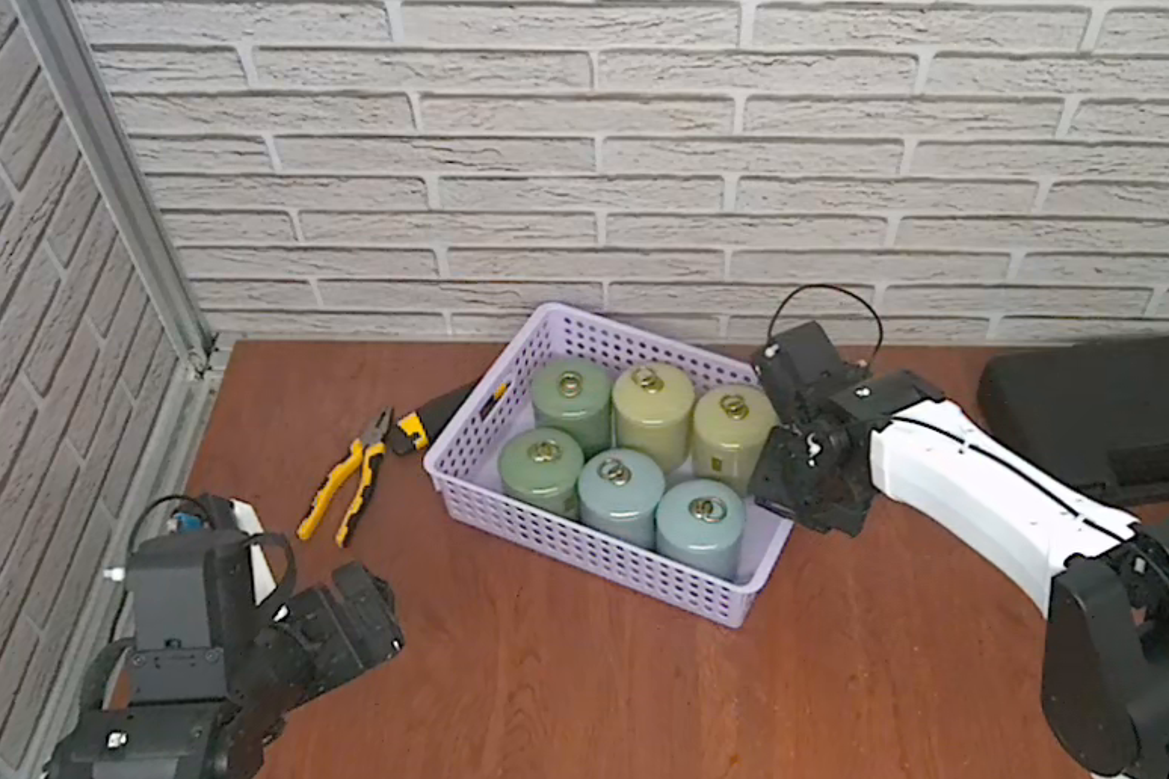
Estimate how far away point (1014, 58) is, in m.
1.002
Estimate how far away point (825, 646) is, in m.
1.001
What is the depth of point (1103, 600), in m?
0.575
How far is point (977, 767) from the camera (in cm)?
92.5
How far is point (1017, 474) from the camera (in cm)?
66.9
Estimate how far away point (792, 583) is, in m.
1.039
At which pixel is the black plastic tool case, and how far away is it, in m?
(1147, 421), 1.089 m
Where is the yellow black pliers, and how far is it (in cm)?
(387, 435), 112.8 cm
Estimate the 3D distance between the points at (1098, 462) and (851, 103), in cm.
41.8
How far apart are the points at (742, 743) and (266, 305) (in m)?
0.722
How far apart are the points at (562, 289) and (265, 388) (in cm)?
34.4
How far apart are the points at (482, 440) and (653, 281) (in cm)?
26.8
